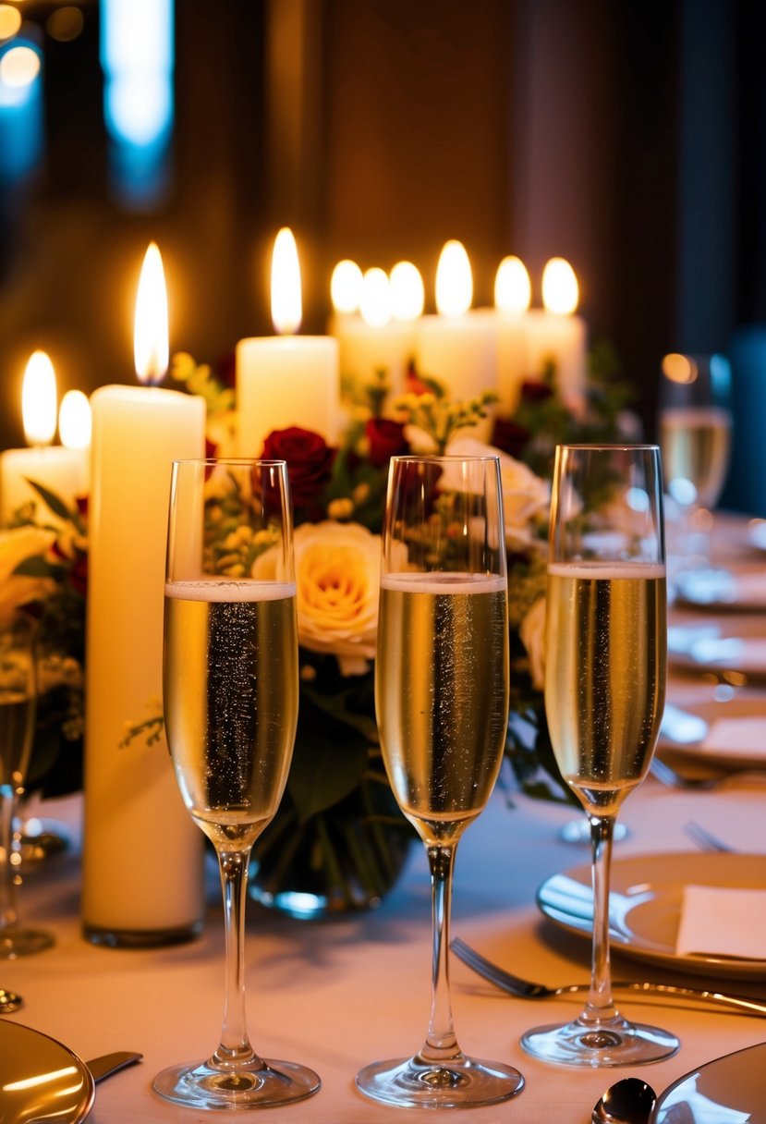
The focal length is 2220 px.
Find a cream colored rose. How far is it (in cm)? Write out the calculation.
Pixel: (338, 591)
Edge pixels: (330, 520), (346, 673)
Size in the image = √((346 − 330)² + (673 − 520)²) = 154 px
Real size ≈ 6.5 cm
Distance = focal length × real size / size in the image = 2220 × 6.5 / 154 = 93.7 cm
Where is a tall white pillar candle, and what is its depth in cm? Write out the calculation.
Pixel: (131, 678)
Edge pixels: (136, 943), (150, 363)
Size in the image = √((150 − 136)² + (943 − 363)²) = 580 px
Real size ≈ 25.3 cm
Distance = focal length × real size / size in the image = 2220 × 25.3 / 580 = 96.8 cm
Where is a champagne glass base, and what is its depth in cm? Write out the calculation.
Pixel: (439, 1082)
Edge pixels: (356, 1082), (522, 1082)
Size in the image = 522 − 356 = 166 px
Real size ≈ 6.0 cm
Distance = focal length × real size / size in the image = 2220 × 6.0 / 166 = 80.2 cm
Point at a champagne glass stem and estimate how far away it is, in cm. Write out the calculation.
Pixel: (234, 962)
Edge pixels: (234, 852), (234, 1066)
Size in the image = 1066 − 852 = 214 px
Real size ≈ 7.8 cm
Distance = focal length × real size / size in the image = 2220 × 7.8 / 214 = 80.9 cm
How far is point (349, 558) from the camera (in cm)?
94.6
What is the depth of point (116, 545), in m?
0.969
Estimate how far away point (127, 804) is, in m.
0.972
